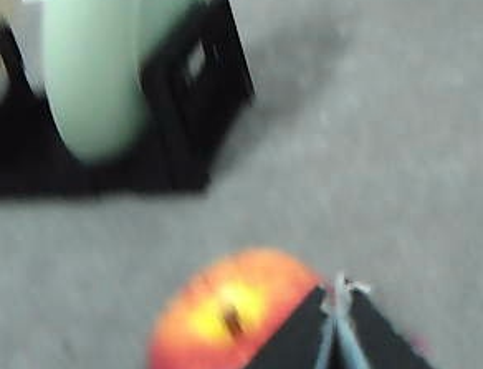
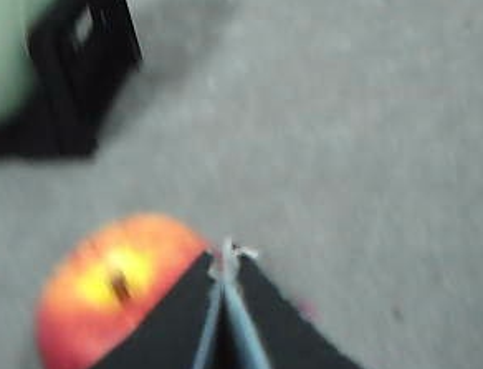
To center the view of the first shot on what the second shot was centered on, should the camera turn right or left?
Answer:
right
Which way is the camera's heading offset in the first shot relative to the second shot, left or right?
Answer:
left
